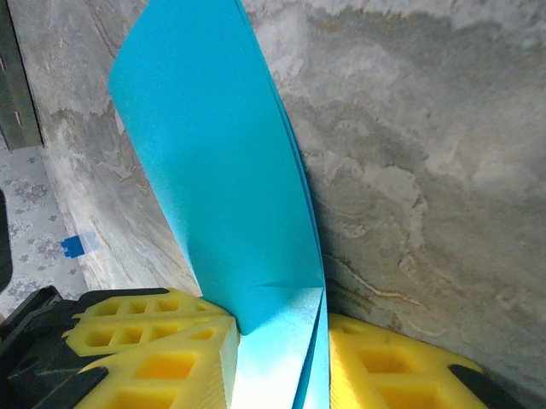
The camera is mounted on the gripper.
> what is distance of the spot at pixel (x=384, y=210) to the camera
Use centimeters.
About 7.0 cm.
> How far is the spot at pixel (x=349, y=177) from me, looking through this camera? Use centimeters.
It's roughly 7.4 cm from the lens.
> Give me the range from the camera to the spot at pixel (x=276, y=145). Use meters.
Maybe 0.088 m.
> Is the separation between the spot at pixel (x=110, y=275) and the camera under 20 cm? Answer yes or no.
no
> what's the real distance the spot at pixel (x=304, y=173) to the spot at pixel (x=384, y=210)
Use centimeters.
2.3 cm
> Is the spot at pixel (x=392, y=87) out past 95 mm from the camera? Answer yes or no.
no
